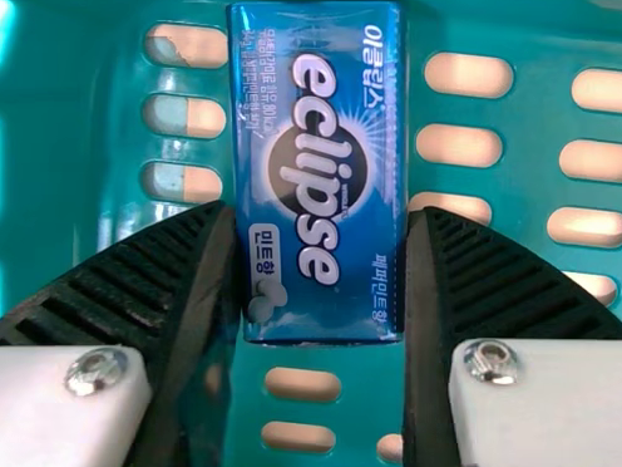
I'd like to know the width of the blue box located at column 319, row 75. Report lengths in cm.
4 cm
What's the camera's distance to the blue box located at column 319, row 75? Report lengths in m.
0.10 m
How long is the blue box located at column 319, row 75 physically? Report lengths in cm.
7 cm
